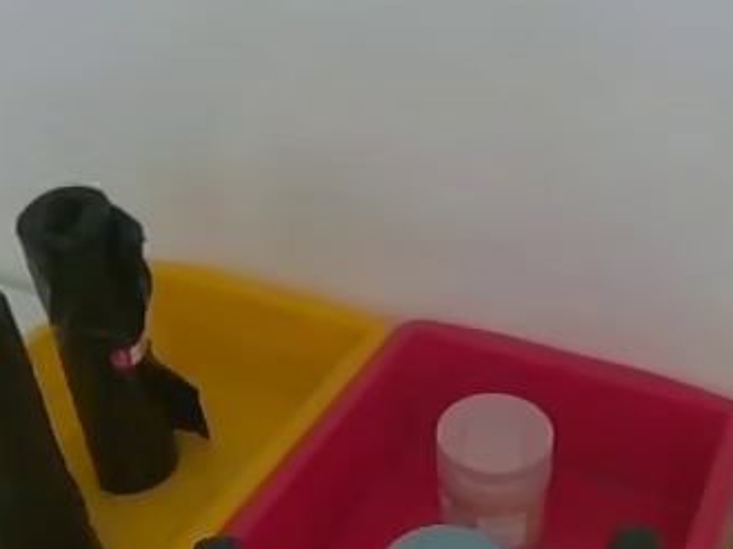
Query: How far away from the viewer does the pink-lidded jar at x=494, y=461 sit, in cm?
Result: 35.5 centimeters
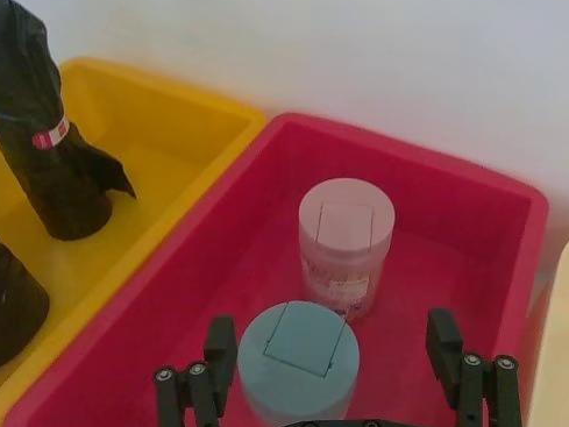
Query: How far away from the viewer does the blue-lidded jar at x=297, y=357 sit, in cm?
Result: 18.2 centimeters
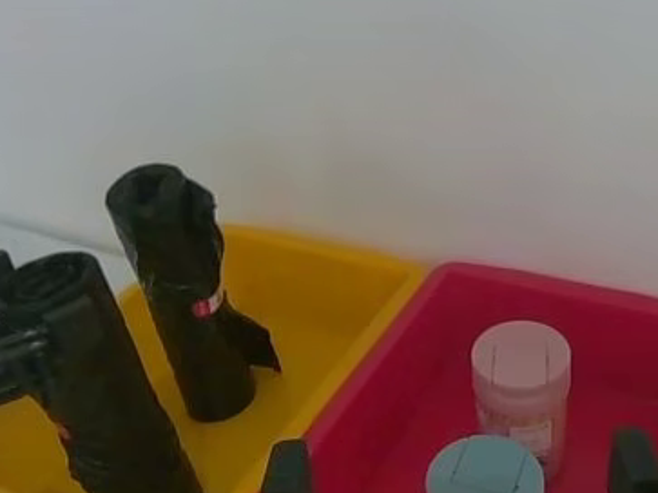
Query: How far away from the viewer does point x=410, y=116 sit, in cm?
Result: 42.1 centimeters
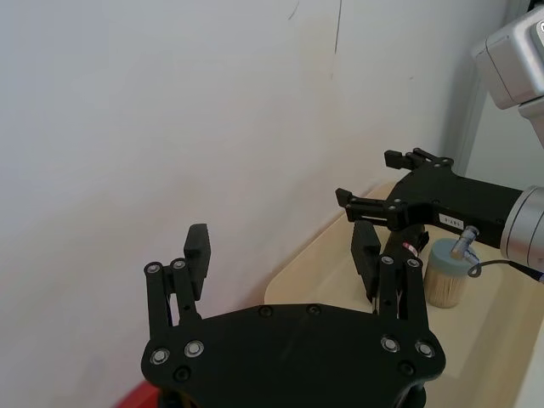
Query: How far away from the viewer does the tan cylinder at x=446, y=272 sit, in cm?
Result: 41.5 centimeters
